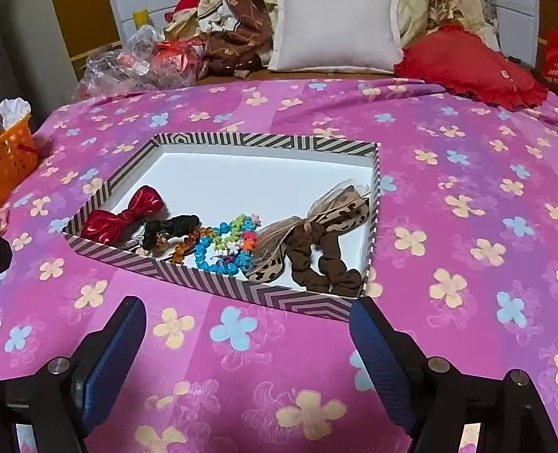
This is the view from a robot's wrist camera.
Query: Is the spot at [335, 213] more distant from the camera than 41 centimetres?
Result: No.
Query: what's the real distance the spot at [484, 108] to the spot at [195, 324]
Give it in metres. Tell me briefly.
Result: From the spot at [484, 108] to the spot at [195, 324] it is 0.671 metres.
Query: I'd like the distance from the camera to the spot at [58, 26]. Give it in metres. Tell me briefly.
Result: The spot at [58, 26] lies at roughly 0.985 metres from the camera.
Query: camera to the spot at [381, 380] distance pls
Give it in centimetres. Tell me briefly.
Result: The estimated depth of the spot at [381, 380] from the camera is 8.8 centimetres.
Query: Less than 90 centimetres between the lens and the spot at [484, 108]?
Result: Yes.
